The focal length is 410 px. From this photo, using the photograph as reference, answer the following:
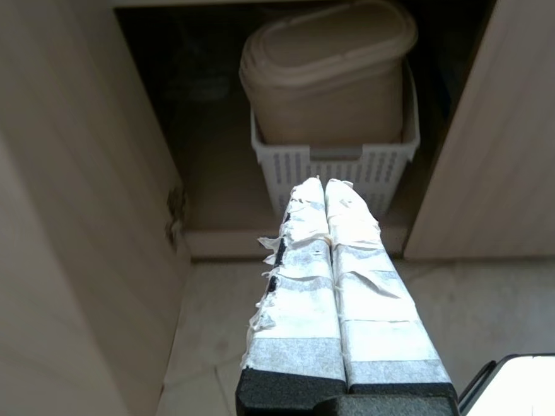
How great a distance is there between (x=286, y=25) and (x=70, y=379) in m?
0.514

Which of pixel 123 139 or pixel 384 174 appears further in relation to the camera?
pixel 384 174

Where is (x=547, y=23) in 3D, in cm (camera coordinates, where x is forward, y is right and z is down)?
(37.4, 25.0, -17.1)

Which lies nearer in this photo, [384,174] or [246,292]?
[384,174]

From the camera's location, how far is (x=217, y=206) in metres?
0.795

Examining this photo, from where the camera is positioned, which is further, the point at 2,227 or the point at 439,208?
the point at 439,208

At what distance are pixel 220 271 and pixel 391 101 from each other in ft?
1.467

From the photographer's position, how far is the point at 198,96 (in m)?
1.019

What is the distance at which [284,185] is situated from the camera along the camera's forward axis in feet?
2.301

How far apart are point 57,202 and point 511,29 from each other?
1.490 ft

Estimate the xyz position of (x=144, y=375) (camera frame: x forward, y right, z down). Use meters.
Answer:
(0.584, -0.188, 0.239)

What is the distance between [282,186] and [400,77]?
25.2 centimetres

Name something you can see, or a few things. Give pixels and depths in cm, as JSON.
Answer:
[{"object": "beige lidded container", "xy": [327, 75], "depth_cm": 54.5}, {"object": "white perforated basket", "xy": [336, 166], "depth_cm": 65.3}]

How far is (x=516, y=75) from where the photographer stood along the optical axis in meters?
0.422

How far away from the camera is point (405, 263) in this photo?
79.6 cm

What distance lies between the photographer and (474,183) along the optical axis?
1.872ft

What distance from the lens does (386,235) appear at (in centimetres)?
73.7

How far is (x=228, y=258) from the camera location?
830mm
